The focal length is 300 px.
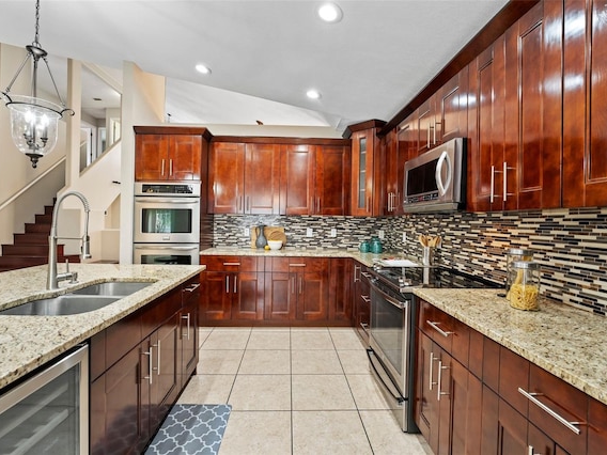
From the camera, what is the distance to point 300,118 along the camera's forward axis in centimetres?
465

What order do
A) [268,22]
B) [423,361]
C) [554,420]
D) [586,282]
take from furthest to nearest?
[268,22] → [423,361] → [586,282] → [554,420]

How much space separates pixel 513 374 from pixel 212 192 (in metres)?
3.67

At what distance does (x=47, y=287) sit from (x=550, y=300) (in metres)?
2.67

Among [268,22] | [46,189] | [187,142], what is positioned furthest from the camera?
[46,189]

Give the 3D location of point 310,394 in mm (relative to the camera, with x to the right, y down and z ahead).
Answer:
(52, 1271, 2320)

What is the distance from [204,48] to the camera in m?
2.68

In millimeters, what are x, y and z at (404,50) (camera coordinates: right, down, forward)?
(726, -1273, 2209)

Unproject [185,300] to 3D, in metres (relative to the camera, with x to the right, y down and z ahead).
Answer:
(-0.86, 0.53, 2.21)

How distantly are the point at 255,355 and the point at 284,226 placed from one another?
1880 millimetres

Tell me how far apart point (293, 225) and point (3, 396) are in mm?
3695

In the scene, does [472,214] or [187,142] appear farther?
[187,142]

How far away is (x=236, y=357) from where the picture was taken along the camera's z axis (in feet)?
9.60

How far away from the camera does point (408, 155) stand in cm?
290

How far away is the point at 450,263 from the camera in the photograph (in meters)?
2.65

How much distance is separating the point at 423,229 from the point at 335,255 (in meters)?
1.08

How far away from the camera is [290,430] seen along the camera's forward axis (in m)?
1.91

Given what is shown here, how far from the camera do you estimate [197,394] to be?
2.30 metres

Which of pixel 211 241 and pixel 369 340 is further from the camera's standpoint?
pixel 211 241

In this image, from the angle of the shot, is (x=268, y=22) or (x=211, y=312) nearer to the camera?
(x=268, y=22)

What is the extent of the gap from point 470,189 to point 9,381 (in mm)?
2169

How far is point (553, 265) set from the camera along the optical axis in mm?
1633

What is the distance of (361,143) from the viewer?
3852 millimetres
